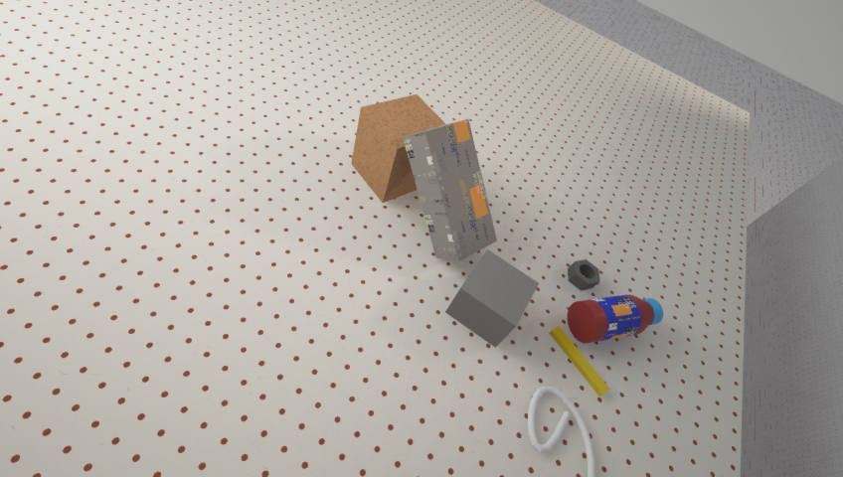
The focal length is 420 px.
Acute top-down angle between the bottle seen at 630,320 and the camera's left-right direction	15°
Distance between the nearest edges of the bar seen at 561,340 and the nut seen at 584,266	7 cm
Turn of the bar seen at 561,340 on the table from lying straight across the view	56°
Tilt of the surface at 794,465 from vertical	0°
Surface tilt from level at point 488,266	0°
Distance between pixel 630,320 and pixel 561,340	8 cm
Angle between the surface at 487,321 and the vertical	0°
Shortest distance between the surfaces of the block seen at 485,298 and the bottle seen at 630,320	5 cm
